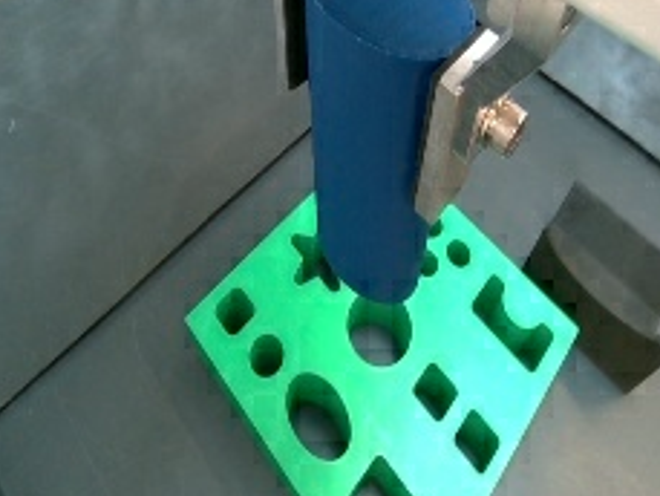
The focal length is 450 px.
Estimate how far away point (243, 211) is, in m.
0.47
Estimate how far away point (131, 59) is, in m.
0.40
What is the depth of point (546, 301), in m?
0.39
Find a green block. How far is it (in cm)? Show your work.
Position in the image: (427, 434)
Edges: (286, 476), (504, 257)
Size in pixels = sqrt((504 - 286)^2 + (476 - 257)^2) = 309 px
Actual size: about 23.1 cm
Depth = focal length * actual size / size in pixels = 450 * 23.1 / 309 = 33.6 cm
